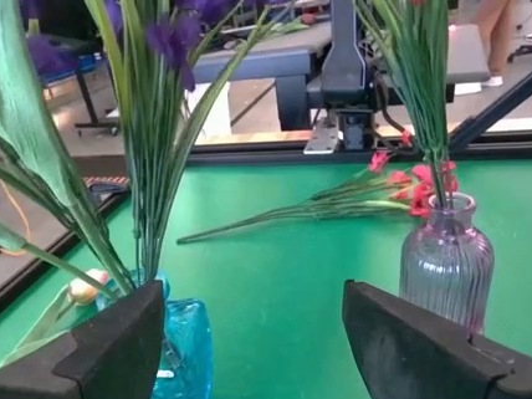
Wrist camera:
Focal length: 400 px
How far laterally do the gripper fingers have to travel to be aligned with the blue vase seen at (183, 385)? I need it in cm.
3.4 cm left
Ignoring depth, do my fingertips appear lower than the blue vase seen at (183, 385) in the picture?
no
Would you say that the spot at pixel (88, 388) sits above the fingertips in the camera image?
no
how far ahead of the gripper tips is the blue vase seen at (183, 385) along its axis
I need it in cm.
10.3 cm
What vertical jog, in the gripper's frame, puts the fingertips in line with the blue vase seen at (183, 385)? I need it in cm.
12.1 cm down
